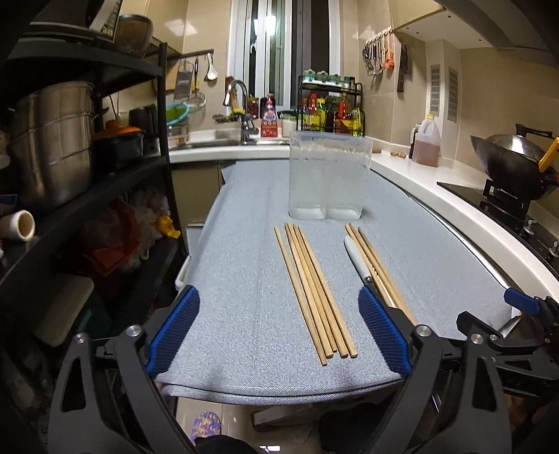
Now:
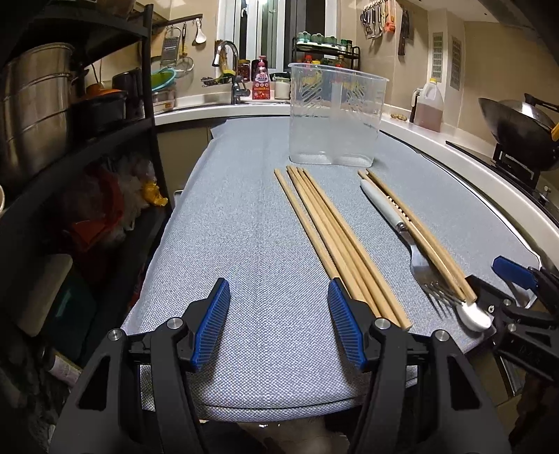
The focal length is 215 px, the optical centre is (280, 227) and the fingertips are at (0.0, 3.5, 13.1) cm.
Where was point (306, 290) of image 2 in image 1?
[287, 326]
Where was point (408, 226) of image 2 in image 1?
[374, 279]
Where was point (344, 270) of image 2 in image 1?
[315, 315]
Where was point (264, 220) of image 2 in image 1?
[263, 274]
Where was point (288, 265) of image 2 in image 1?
[277, 309]
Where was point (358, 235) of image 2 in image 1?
[332, 287]
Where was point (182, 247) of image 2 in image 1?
[203, 291]
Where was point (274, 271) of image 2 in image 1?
[267, 313]
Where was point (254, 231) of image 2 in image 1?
[256, 283]
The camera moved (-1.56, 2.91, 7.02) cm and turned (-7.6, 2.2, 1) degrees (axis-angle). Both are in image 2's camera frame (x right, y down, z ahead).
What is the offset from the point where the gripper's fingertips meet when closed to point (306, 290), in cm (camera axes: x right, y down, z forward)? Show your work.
In image 1: (287, 326)
Lens distortion: small
Without the rotation = (287, 326) rotated by (7.6, -2.2, -1) degrees = (280, 293)
Parallax in x = 280 - 306 = -26 px
Pixels from centre = 280 - 280 = 0 px
Depth = (focal length × move right - pixels from centre × move ahead) / parallax = (215 × (-1.56) - 0 × 7.02) / (-26) = (-335.4 - 0) / (-26) = -335.4 / (-26) = 12.9 cm
Right of the camera = (x - centre x) × depth / focal length = (306 - 280) × 12.9 / 215 = 1.6 cm
Down from the camera = (y - centre y) × depth / focal length = (290 - 227) × 12.9 / 215 = 3.8 cm
Offset = (right, down, depth) - fingertips = (1.6, 3.8, 12.9) - (0.0, 3.5, 13.1) = (1.6, 0.3, -0.2) cm
Between the fingers? yes
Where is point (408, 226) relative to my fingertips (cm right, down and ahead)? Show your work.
In image 1: (374, 279)
Lens distortion: too large to triangulate
Estimated depth ≈ 17.8 cm
Right of the camera ≈ 12.1 cm
Down from the camera ≈ 0.0 cm
Offset = (right, down, depth) - fingertips = (12.1, 0.0, 17.8) - (0.0, 3.5, 13.1) = (12.1, -3.5, 4.7) cm
Between the fingers? no
